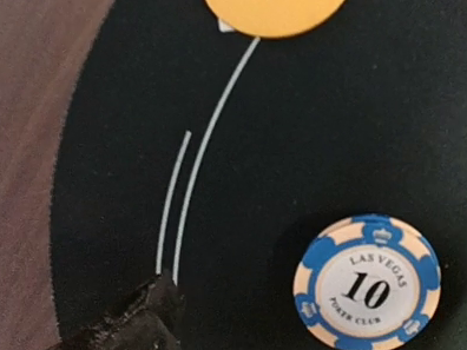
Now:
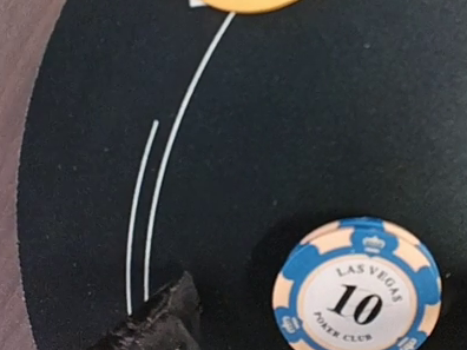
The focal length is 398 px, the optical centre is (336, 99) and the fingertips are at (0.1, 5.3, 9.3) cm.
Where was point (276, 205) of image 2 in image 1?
[296, 204]
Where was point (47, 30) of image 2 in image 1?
[84, 48]
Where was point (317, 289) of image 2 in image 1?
[333, 276]
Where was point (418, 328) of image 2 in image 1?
[421, 311]
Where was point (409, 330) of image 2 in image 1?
[413, 313]
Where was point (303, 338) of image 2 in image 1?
[320, 322]
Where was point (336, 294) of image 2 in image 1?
[349, 281]
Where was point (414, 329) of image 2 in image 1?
[417, 312]
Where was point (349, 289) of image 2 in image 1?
[361, 276]
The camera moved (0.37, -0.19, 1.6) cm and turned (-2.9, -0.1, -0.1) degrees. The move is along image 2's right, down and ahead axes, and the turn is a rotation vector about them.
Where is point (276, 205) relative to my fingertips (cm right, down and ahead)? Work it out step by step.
Match in image 1: (296, 204)
Lens distortion: small
With the camera's turn undone = (296, 204) rotated by (2.9, 0.1, 0.1) degrees = (297, 183)
Shift in y = 183 - 205 = -22 px
Pixels from centre = 183 - 99 = 84 px
Depth = (focal length × move down - pixels from centre × move ahead) / shift = (398 × (-0.19) - 84 × 1.6) / (-22) = (-75.62 - 134.4) / (-22) = -210.02 / (-22) = 9.5 cm
Right of the camera = (x - centre x) × depth / focal length = (276 - 336) × 9.5 / 398 = -1.4 cm
Down from the camera = (y - centre y) × depth / focal length = (205 - 99) × 9.5 / 398 = 2.5 cm
Offset = (right, down, depth) - fingertips = (-1.4, 2.5, 9.5) - (0.1, 5.3, 9.3) = (-1.5, -2.8, 0.2) cm
Is that point where the fingertips would close? no
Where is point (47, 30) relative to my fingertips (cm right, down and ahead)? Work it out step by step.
Match in image 1: (84, 48)
Lens distortion: too large to triangulate
Estimated depth ≈ 10.1 cm
Right of the camera ≈ -9.1 cm
Down from the camera ≈ -2.2 cm
Offset = (right, down, depth) - fingertips = (-9.1, -2.2, 10.1) - (0.1, 5.3, 9.3) = (-9.2, -7.5, 0.8) cm
Is that point where the fingertips would close? no
